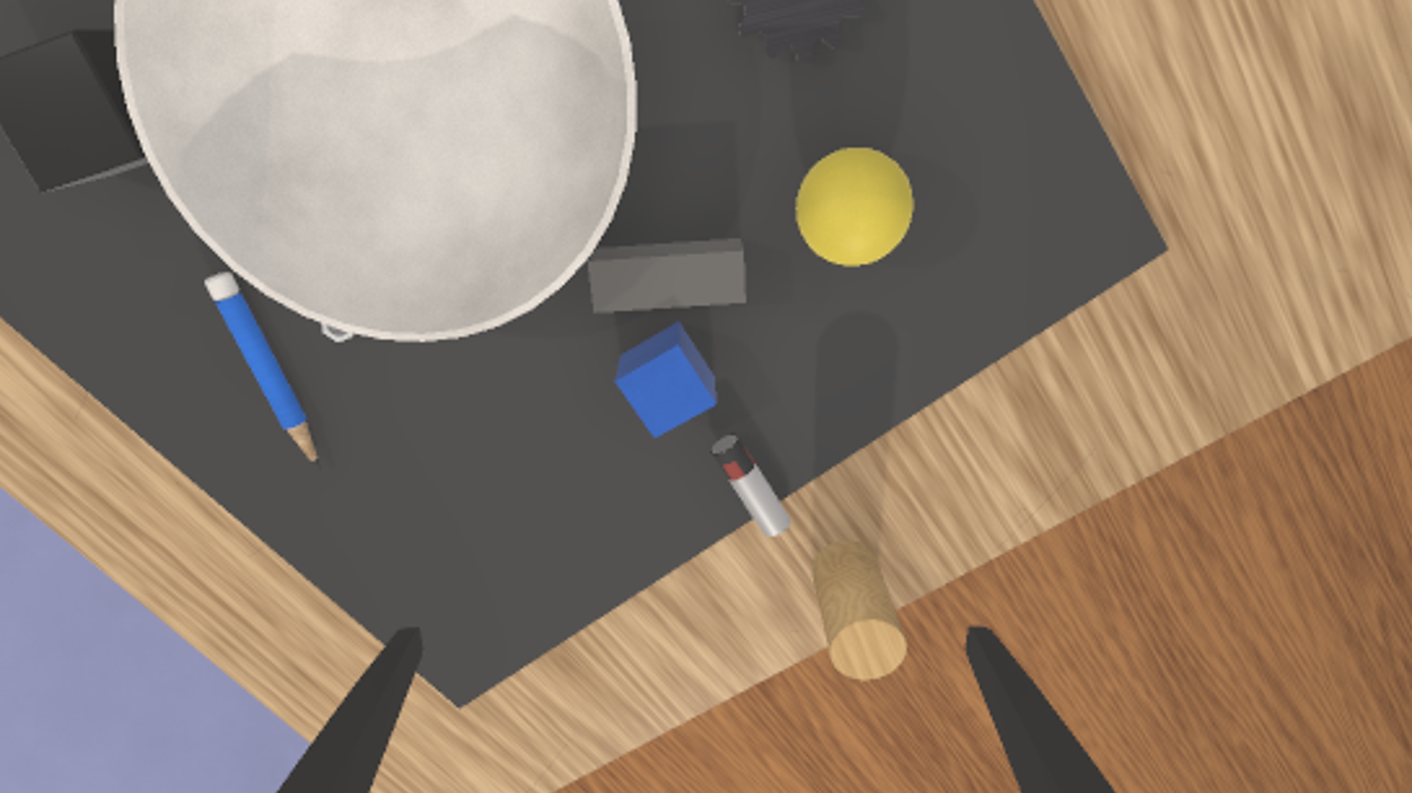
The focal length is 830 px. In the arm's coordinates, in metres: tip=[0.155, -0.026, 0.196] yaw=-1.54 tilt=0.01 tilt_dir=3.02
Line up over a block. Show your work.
Block: at (667, 275)
Spot straight below the gripper: (692, 302)
Gap right in the image ≈ -0.010 m
Gap up in the image ≈ 0.010 m
Image right, in the arm's axes = (cos(yaw), sin(yaw)) = (cos(-1.54), sin(-1.54)) = (0.031, -1.000)
Image up, in the arm's axes = (-sin(yaw), cos(yaw)) = (1.000, 0.031)
Move = gap right * image right + gap up * image up = -0.010 * (0.031, -1.000) + 0.010 * (1.000, 0.031) = (0.010, 0.010) m
New position = tip + move = (0.155, -0.026) + (0.010, 0.010) = (0.165, -0.016) m
Distance to move = sqrt(0.010^2 + 0.010^2) = 0.014 m
Already lined up (within 0.02 m)? 0.014 < 0.02, so yes
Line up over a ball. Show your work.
Ball: at (853, 206)
Spot straight below the gripper: (692, 302)
Gap right in the image ≈ 0.056 m
Gap up in the image ≈ 0.041 m
Image right, in the arm's axes = (cos(yaw), sin(yaw)) = (cos(-1.54), sin(-1.54)) = (0.031, -1.000)
Image up, in the arm's axes = (-sin(yaw), cos(yaw)) = (1.000, 0.031)
Move = gap right * image right + gap up * image up = 0.056 * (0.031, -1.000) + 0.041 * (1.000, 0.031) = (0.043, -0.055) m
New position = tip + move = (0.155, -0.026) + (0.043, -0.055) = (0.198, -0.081) m
Distance to move = sqrt(0.043^2 + (-0.055)^2) = 0.070 m
Already lined up (within 0.02 m)? 0.070 >= 0.02, so no
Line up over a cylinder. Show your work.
Cylinder: at (858, 612)
Spot straight below the gripper: (692, 302)
Gap right in the image ≈ 0.070 m
Gap up in the image ≈ -0.127 m
Image right, in the arm's axes = (cos(yaw), sin(yaw)) = (cos(-1.54), sin(-1.54)) = (0.031, -1.000)
Image up, in the arm's axes = (-sin(yaw), cos(yaw)) = (1.000, 0.031)
Move = gap right * image right + gap up * image up = 0.070 * (0.031, -1.000) + (-0.127) * (1.000, 0.031) = (-0.125, -0.074) m
New position = tip + move = (0.155, -0.026) + (-0.125, -0.074) = (0.030, -0.100) m
Distance to move = sqrt((-0.125)^2 + (-0.074)^2) = 0.145 m
Already lined up (within 0.02 m)? 0.145 >= 0.02, so no
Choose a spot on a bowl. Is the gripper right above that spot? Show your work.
Bowl: at (376, 63)
Spot straight below the gripper: (692, 302)
Gap right in the image ≈ -0.116 m
Gap up in the image ≈ 0.087 m
Image right, in the arm's axes = (cos(yaw), sin(yaw)) = (cos(-1.54), sin(-1.54)) = (0.031, -1.000)
Image up, in the arm's axes = (-sin(yaw), cos(yaw)) = (1.000, 0.031)
Move = gap right * image right + gap up * image up = -0.116 * (0.031, -1.000) + 0.087 * (1.000, 0.031) = (0.083, 0.119) m
New position = tip + move = (0.155, -0.026) + (0.083, 0.119) = (0.238, 0.093) m
Distance to move = sqrt(0.083^2 + 0.119^2) = 0.145 m
Lined up (within 0.02 m)? 0.145 >= 0.02, so no
